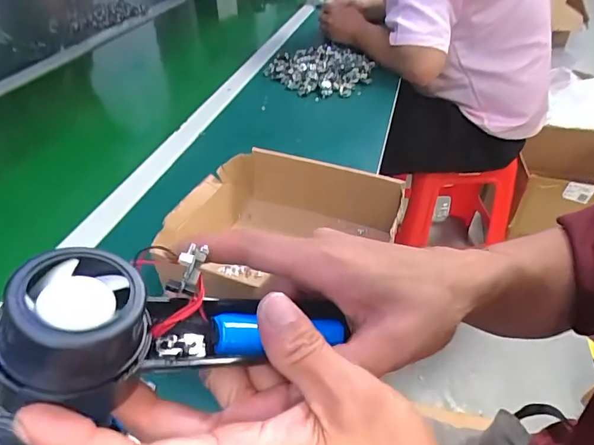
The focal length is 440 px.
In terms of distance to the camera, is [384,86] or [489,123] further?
[489,123]

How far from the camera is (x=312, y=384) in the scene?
182 mm

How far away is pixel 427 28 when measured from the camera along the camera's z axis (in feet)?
2.754

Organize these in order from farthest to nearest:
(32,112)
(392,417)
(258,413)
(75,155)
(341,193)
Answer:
(75,155), (32,112), (341,193), (258,413), (392,417)

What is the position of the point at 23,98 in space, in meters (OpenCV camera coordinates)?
(-0.918, -0.418, 1.503)

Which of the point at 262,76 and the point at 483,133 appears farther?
the point at 483,133

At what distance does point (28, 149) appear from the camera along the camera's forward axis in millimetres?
1703

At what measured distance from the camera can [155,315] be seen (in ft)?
0.690

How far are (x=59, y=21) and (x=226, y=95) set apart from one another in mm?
569

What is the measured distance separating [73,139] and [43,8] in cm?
63.2

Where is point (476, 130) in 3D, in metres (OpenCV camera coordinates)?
(0.412, -0.212, 0.995)

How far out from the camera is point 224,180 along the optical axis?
0.532 m

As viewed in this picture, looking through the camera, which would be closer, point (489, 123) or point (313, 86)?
point (313, 86)

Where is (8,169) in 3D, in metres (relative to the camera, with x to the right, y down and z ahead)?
(-1.126, -0.208, 1.751)

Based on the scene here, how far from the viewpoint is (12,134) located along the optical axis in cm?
164.8

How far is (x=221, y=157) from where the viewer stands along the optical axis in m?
0.777

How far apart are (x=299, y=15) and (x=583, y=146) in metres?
0.926

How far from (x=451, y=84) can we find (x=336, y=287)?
0.881 metres

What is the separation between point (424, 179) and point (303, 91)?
0.463 meters

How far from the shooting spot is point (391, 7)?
33.26 inches

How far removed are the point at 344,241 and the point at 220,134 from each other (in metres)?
0.576

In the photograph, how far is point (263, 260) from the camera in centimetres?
22.5

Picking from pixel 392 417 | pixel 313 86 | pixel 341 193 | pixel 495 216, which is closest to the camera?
pixel 392 417
